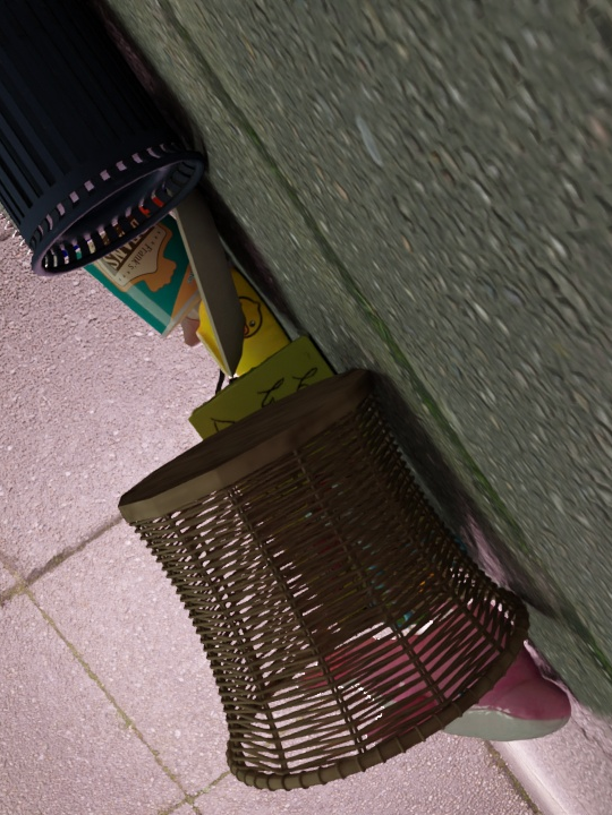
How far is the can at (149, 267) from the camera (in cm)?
101.5
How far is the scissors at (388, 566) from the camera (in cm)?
80.7
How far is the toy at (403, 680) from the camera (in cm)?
89.6
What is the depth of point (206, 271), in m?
0.847
